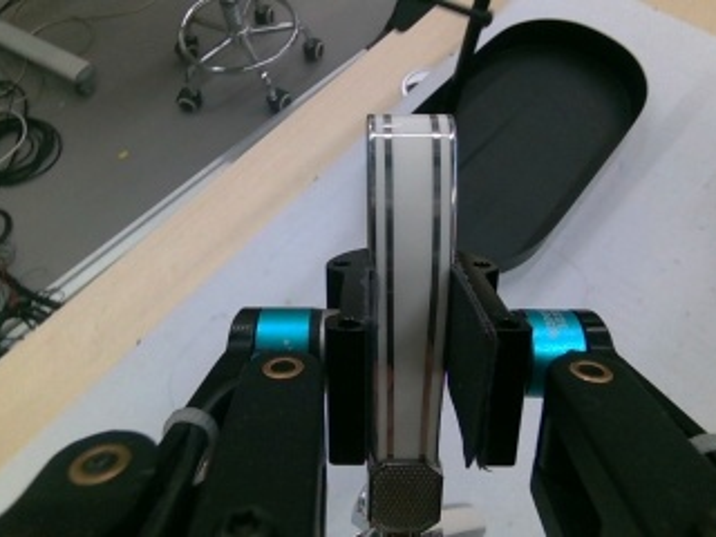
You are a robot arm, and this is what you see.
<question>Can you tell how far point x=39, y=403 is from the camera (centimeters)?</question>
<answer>Roughly 37.4 centimetres from the viewpoint.</answer>
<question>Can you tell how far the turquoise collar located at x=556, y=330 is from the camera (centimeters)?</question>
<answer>Roughly 8.1 centimetres from the viewpoint.</answer>
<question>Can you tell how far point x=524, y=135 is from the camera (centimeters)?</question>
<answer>Roughly 44.6 centimetres from the viewpoint.</answer>
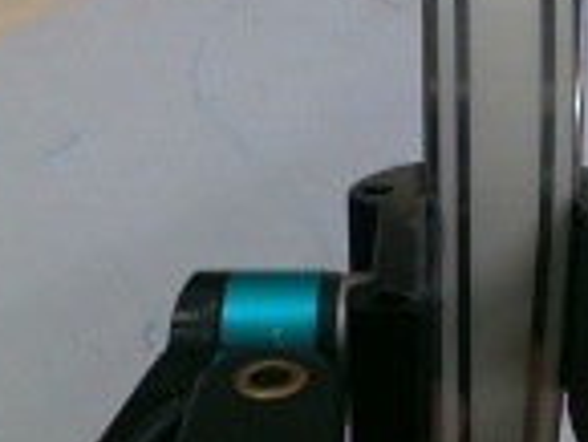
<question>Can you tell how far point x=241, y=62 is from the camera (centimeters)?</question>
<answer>Roughly 30.0 centimetres from the viewpoint.</answer>
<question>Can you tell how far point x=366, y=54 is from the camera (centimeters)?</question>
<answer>Roughly 30.0 centimetres from the viewpoint.</answer>
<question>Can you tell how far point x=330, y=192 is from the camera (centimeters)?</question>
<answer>Roughly 28.1 centimetres from the viewpoint.</answer>
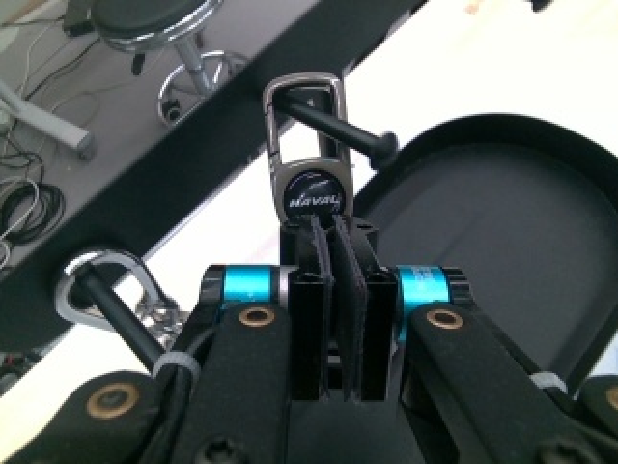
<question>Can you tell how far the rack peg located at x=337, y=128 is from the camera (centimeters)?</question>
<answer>Roughly 8.4 centimetres from the viewpoint.</answer>
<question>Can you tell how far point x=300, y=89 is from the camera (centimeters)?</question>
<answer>Roughly 11.3 centimetres from the viewpoint.</answer>
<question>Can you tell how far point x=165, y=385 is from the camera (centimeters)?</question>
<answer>Roughly 6.0 centimetres from the viewpoint.</answer>
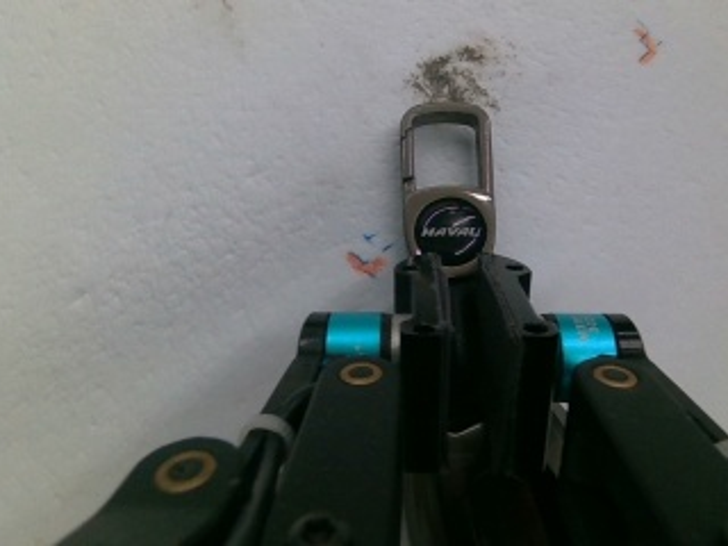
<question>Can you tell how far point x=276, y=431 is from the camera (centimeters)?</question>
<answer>Roughly 6.7 centimetres from the viewpoint.</answer>
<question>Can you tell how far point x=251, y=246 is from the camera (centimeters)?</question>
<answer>Roughly 11.6 centimetres from the viewpoint.</answer>
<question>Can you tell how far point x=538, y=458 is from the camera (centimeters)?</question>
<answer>Roughly 7.8 centimetres from the viewpoint.</answer>
